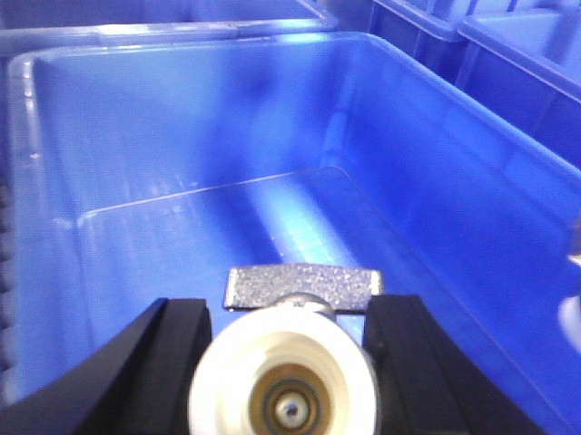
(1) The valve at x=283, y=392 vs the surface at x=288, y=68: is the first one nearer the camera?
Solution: Yes
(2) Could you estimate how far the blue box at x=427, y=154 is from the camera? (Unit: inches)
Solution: 15.9
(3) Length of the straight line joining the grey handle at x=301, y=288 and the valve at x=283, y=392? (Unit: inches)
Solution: 1.0
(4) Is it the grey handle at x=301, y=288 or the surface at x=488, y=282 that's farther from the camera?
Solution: surface at x=488, y=282
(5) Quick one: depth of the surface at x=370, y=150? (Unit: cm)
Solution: 48.6
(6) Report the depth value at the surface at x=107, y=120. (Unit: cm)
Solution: 37.3
